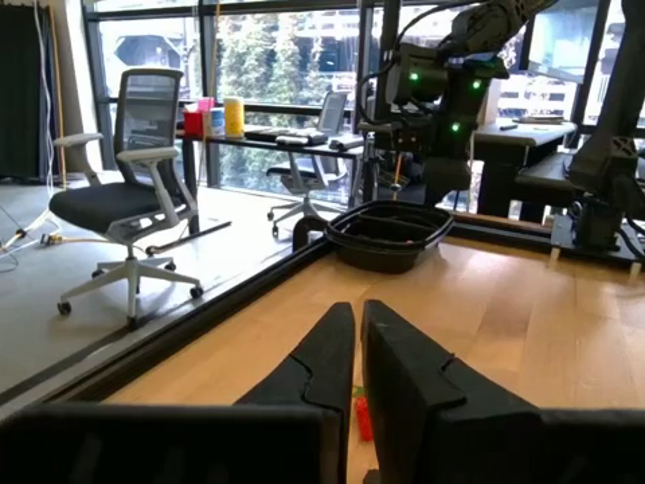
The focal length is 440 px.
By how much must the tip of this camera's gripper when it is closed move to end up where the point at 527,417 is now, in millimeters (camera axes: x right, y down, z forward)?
(8, -5, -73)

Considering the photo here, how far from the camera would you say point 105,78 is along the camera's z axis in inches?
147.93

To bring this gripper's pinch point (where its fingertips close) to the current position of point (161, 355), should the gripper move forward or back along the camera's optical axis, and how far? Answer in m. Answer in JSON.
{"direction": "forward", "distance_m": 0.277}

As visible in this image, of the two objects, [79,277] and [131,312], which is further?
[79,277]

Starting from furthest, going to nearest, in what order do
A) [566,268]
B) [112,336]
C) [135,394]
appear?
[112,336], [566,268], [135,394]

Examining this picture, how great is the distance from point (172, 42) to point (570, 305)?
147.82 inches

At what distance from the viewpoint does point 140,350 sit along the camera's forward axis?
0.377 m

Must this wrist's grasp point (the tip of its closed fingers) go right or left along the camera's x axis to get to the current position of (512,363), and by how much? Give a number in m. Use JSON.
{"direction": "right", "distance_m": 0.164}

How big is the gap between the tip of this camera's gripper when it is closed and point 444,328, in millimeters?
367

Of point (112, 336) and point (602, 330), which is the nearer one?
point (602, 330)

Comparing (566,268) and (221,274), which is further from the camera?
(221,274)

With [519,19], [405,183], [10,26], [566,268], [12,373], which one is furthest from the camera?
[10,26]

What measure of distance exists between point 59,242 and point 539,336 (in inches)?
117.74

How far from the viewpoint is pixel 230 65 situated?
3.409 m

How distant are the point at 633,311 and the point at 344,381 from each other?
1.836 feet

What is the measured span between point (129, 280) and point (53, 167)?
226.8cm

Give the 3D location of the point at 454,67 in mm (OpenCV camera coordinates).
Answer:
(167, -219, 549)

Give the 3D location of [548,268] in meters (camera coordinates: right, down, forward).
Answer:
(0.318, 0.037, 0.612)

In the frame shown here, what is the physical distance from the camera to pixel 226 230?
305.6 centimetres

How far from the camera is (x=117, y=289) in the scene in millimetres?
2184

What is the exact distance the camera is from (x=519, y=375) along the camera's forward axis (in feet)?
1.236

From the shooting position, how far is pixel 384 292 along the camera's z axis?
1.723 feet

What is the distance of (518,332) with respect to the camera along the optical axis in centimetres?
44.6

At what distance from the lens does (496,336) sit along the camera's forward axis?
0.436m

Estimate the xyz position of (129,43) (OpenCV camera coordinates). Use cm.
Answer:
(-161.2, -165.6, 361.2)

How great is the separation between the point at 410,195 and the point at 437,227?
1.411m

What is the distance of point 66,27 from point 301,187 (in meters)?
2.470
